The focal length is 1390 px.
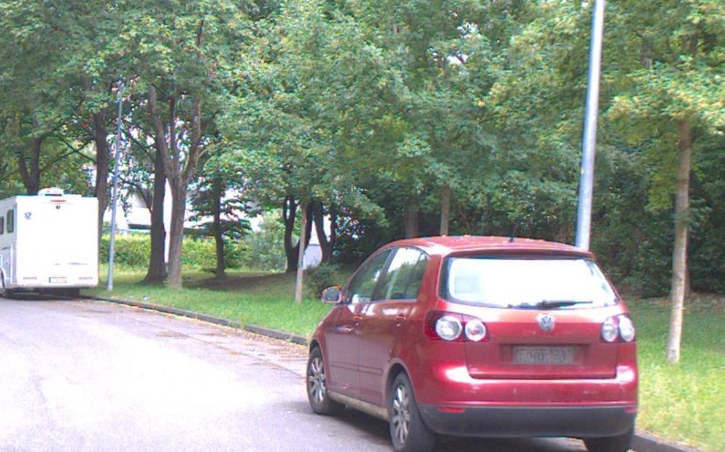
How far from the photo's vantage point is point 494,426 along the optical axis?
32.0ft

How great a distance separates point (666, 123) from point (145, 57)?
1923cm

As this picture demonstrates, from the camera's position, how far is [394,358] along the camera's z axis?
34.2ft

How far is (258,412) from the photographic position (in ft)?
40.3

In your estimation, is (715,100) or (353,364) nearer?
(353,364)

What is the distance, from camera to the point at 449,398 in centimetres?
974

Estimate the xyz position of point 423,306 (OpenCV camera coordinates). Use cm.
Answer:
(44, 56, 1020)

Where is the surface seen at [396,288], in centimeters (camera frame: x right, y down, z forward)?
(26, 47, 1108)

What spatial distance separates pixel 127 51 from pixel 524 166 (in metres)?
13.7

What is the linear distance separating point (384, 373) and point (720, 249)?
2091cm

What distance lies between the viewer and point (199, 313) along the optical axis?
1132 inches

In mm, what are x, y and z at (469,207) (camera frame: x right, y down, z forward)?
(3161, -511, 42099)

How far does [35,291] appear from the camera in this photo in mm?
39674

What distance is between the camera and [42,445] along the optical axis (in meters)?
9.72

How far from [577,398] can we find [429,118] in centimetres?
1313

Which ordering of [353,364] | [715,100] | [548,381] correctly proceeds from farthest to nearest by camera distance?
[715,100]
[353,364]
[548,381]

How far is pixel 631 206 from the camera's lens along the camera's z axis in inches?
1266

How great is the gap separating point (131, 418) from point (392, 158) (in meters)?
12.4

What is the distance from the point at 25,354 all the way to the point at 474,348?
31.9 ft

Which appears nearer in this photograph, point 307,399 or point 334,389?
point 334,389

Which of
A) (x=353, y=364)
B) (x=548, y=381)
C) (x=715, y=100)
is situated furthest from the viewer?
(x=715, y=100)

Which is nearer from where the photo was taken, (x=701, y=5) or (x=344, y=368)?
(x=344, y=368)

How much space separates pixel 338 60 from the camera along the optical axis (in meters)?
20.9
